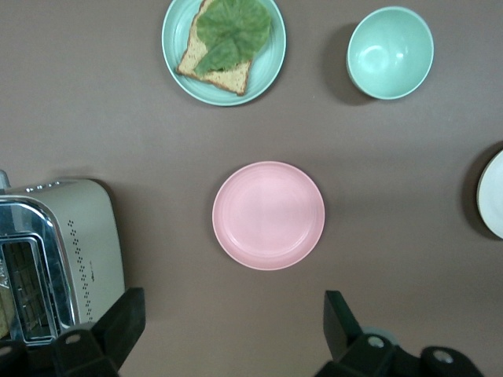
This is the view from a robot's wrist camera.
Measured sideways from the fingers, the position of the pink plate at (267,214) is 3.4cm to the right.
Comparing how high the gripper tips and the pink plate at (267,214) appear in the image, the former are lower.
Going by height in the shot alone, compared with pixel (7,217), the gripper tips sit lower.
